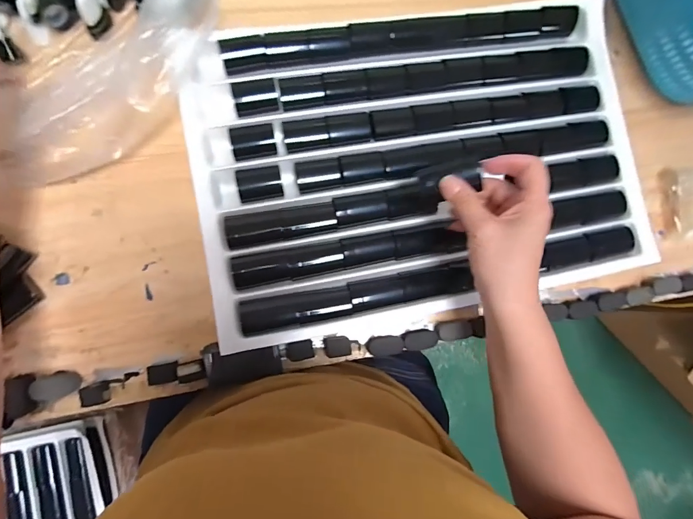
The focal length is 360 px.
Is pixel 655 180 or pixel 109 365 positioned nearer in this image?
pixel 109 365

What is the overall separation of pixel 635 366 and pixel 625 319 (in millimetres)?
199

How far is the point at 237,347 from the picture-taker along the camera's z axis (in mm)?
358

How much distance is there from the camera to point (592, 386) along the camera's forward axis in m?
1.28

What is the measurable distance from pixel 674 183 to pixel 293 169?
1.507 feet

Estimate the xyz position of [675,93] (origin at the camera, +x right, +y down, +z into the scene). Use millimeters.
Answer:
(410, -208, 462)

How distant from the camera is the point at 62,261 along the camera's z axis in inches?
14.42

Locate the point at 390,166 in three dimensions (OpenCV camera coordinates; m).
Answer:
(0.048, -0.103, 0.401)

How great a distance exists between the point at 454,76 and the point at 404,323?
28.6 centimetres

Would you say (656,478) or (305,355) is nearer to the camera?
(305,355)

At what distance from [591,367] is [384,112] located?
1.30 meters

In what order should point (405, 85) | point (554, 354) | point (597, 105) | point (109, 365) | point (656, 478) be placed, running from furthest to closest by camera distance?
1. point (656, 478)
2. point (597, 105)
3. point (405, 85)
4. point (109, 365)
5. point (554, 354)

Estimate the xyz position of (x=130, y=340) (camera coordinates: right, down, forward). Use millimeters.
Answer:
(-223, 83, 369)

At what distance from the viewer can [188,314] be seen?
37.8 cm

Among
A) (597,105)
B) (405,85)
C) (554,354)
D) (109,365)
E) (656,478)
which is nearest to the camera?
(554,354)

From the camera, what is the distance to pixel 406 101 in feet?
1.33

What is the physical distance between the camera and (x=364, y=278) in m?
0.39

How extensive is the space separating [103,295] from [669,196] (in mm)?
661

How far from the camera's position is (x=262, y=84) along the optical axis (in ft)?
1.28

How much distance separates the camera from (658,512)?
1.20 m

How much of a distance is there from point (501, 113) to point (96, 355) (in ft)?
1.68

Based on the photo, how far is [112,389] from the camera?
359 millimetres

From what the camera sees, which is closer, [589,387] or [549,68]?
[549,68]
